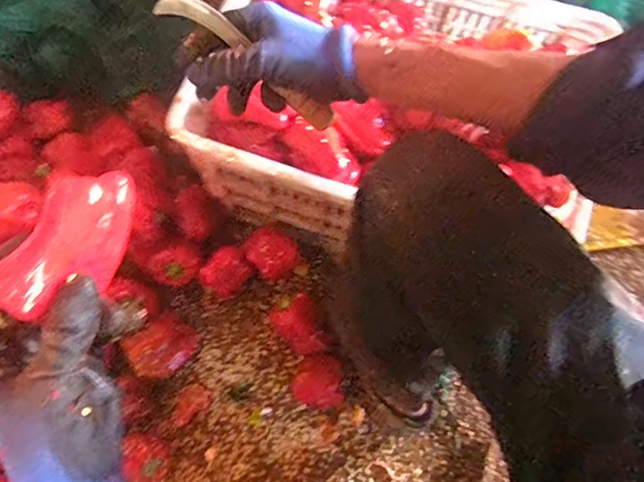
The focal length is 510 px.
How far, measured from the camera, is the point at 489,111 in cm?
39.9

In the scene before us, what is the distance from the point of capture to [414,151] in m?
0.381

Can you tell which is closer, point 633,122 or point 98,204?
point 98,204

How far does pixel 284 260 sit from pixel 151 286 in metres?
0.240

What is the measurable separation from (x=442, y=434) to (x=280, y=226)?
41.1cm

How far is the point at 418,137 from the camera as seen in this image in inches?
14.87

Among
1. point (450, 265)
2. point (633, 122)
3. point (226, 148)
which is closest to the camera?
point (633, 122)

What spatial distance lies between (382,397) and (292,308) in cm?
18.3

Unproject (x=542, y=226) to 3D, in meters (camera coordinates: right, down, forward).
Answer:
(0.168, -0.012, 0.401)

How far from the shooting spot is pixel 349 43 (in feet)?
1.324

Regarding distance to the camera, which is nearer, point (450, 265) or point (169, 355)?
point (450, 265)

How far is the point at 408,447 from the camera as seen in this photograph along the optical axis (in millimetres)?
809

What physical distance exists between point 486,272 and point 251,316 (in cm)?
53.5

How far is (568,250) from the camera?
0.405m

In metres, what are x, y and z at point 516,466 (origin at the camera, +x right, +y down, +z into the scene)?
(0.159, 0.185, 0.443)

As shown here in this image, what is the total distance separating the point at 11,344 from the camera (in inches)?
11.95

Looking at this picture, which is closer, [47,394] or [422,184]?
[47,394]

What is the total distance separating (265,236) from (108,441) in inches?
21.72

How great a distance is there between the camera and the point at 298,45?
0.403m

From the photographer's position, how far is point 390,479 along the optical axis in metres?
0.795

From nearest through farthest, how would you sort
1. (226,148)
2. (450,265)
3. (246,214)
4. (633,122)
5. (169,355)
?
1. (633,122)
2. (450,265)
3. (226,148)
4. (169,355)
5. (246,214)

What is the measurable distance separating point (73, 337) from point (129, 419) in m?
0.559

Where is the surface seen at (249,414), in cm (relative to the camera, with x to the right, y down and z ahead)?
(-11.6, 27.4, 81.9)
